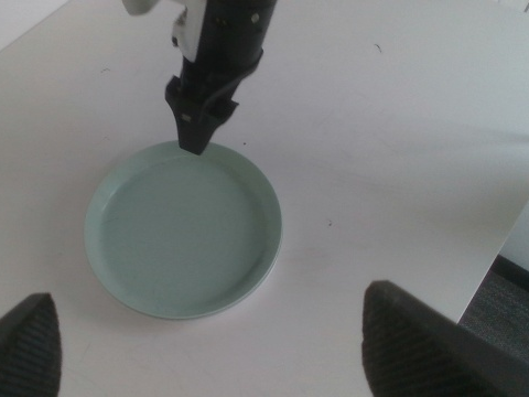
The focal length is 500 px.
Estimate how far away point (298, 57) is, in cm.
62.9
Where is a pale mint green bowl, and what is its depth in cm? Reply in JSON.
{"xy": [184, 214], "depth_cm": 50.9}
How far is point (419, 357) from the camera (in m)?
0.092
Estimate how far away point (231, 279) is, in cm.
45.9
